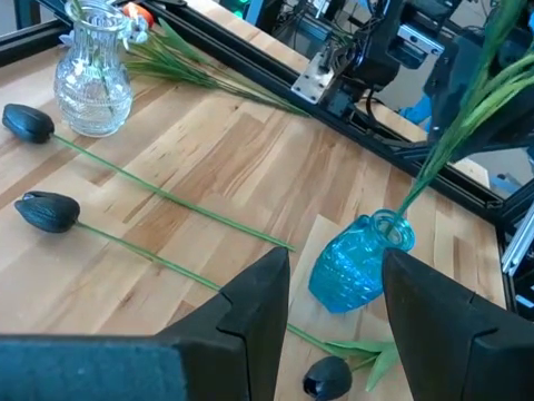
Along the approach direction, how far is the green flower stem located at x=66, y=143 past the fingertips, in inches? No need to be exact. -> 11 inches
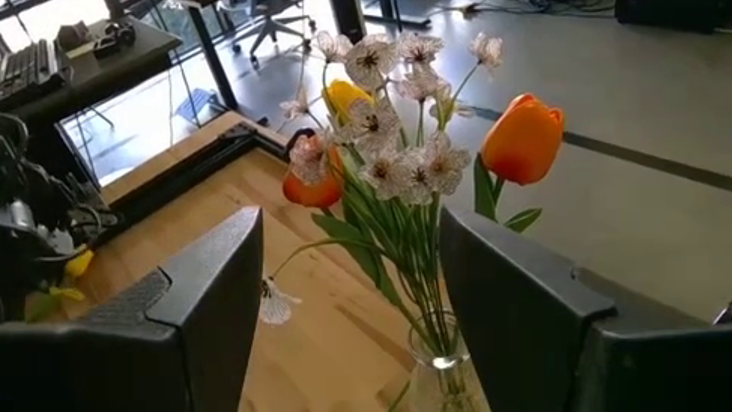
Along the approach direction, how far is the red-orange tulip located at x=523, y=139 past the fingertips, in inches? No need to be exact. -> 5 inches
